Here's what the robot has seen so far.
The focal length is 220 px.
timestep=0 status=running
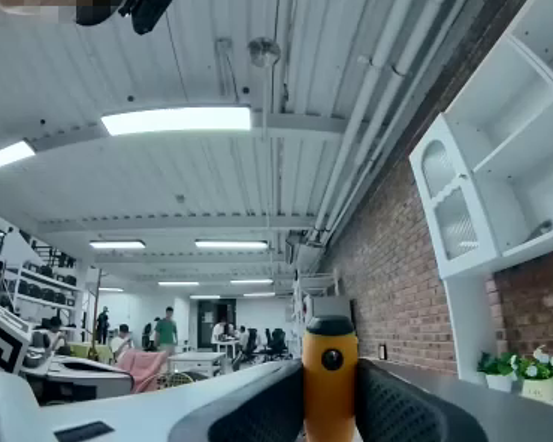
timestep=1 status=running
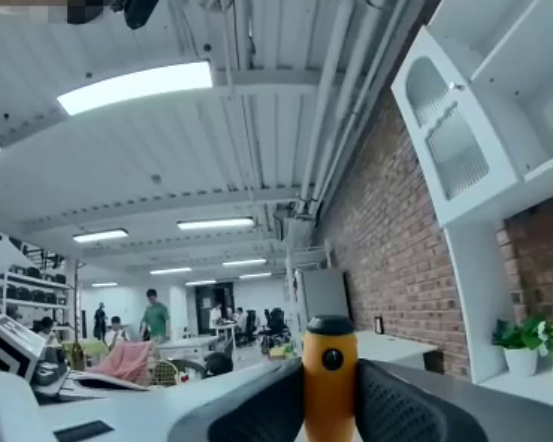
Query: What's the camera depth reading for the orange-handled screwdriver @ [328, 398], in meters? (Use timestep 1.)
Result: 0.08
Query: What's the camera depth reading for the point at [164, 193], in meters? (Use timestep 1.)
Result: 3.34
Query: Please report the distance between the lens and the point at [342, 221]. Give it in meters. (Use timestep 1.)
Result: 2.61
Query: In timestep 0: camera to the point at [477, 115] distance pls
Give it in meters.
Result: 0.69
